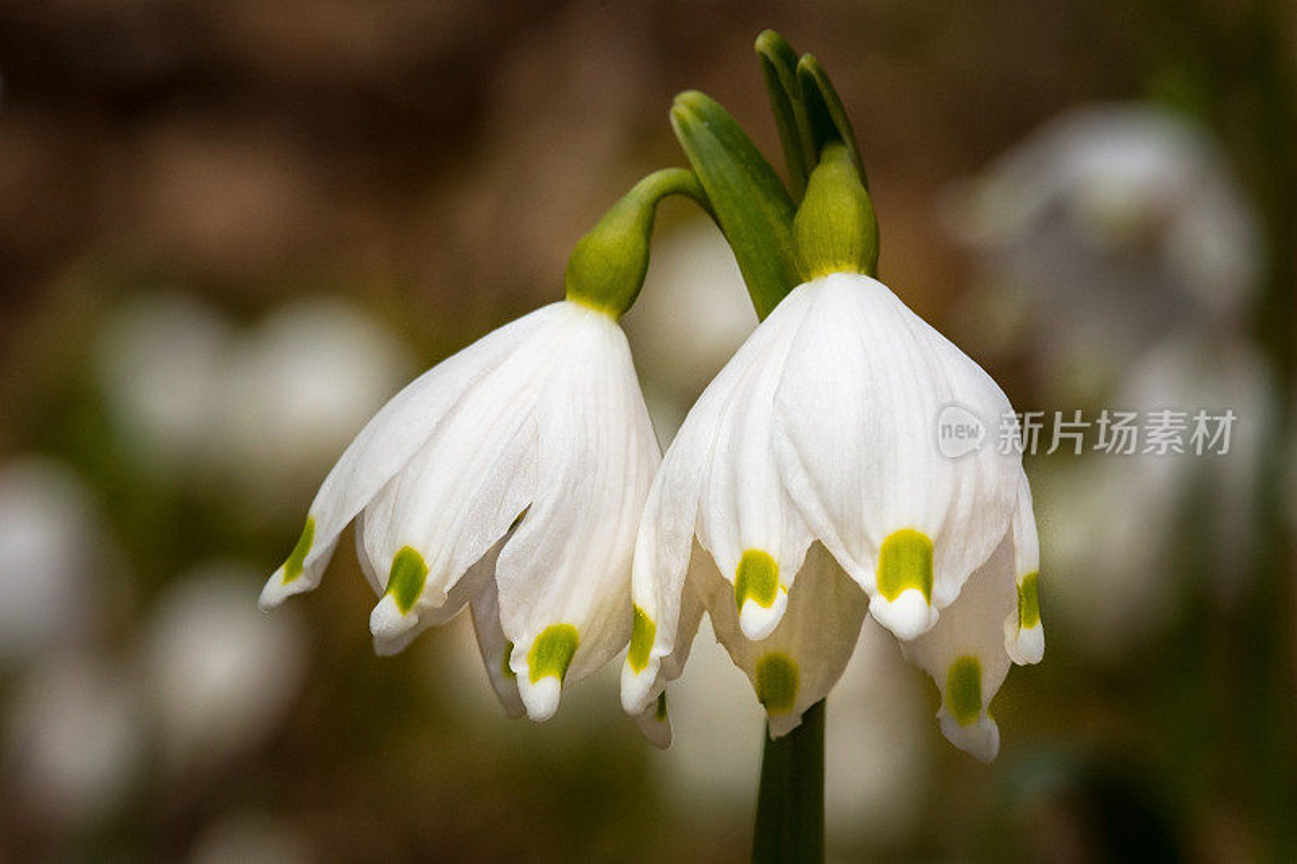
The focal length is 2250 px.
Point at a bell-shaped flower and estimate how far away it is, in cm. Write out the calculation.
Location: (837, 493)
Edge pixels: (637, 712), (924, 323)
Size in the image = sqrt((924 - 637)**2 + (712 - 323)**2) = 483 px
Actual size ~ 2.5 cm
Distance = focal length * actual size / size in the image = 2250 * 2.5 / 483 = 11.6 cm
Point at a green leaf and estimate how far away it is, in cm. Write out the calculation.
Location: (741, 196)
Edge pixels: (691, 91), (785, 294)
Size in the image = sqrt((785 - 691)**2 + (294 - 91)**2) = 224 px
Actual size ~ 1.3 cm
Distance = focal length * actual size / size in the image = 2250 * 1.3 / 224 = 13.1 cm
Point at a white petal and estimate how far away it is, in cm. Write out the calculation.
Location: (719, 522)
Edge pixels: (637, 714), (790, 295)
Size in the image = sqrt((790 - 637)**2 + (714 - 295)**2) = 446 px
Actual size ~ 2.3 cm
Distance = focal length * actual size / size in the image = 2250 * 2.3 / 446 = 11.6 cm
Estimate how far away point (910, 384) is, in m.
0.115
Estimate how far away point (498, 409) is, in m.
0.124
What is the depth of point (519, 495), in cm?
12.2
